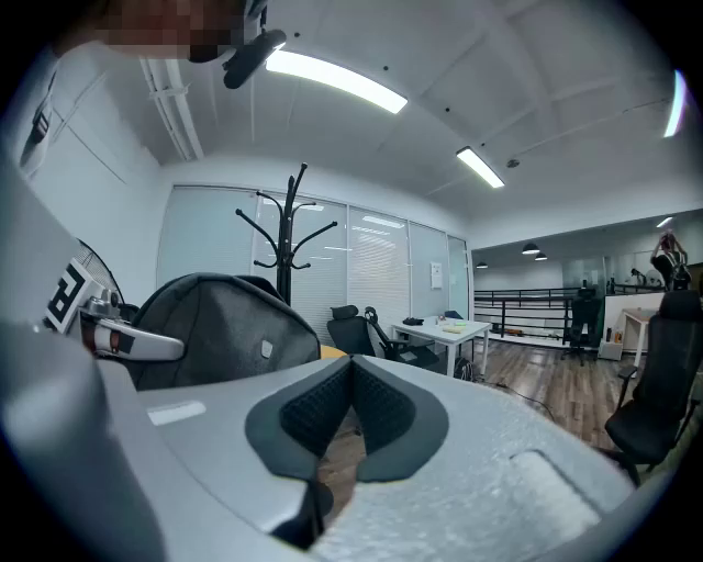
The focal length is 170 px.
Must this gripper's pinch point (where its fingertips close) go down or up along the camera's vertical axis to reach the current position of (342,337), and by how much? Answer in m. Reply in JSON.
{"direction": "down", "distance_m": 0.548}

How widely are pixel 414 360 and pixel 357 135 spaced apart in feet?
10.014

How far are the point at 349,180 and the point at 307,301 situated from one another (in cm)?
170.4

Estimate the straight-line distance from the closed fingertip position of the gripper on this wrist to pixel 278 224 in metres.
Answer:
1.885

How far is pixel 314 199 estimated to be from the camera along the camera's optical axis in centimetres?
188.5

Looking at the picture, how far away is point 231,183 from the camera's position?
56.94 inches

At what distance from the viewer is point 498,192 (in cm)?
259.8

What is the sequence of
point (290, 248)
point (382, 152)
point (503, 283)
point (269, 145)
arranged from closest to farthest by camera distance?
1. point (290, 248)
2. point (269, 145)
3. point (382, 152)
4. point (503, 283)

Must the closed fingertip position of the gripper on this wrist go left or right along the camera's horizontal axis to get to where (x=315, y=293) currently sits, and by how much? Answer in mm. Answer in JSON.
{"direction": "left", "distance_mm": 402}

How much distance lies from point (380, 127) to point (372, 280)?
217.7 cm

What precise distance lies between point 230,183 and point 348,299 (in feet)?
6.246

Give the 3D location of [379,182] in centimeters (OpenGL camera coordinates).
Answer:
(41.5, 145.1, -234.9)

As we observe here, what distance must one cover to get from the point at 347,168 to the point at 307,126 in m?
0.819

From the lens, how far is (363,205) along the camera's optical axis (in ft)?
7.080

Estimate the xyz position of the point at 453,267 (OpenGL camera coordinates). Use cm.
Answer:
(202.9, 19.2, -306.0)

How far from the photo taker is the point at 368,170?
7.464 feet

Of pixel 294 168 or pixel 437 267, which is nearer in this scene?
pixel 294 168

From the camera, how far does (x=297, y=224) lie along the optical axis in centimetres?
178.2

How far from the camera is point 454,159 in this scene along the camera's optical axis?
2262mm

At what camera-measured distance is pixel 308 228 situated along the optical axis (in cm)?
183.4

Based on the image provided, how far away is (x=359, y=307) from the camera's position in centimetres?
203.3

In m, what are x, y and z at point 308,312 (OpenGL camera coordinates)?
(-0.486, -0.390, -1.766)

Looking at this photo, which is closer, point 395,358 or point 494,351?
point 395,358

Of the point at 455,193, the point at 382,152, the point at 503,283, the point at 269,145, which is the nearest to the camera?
the point at 269,145

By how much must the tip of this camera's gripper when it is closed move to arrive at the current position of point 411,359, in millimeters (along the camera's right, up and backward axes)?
(654, -859, -1559)

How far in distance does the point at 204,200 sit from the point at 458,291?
431.7 centimetres

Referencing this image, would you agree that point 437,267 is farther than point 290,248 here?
Yes
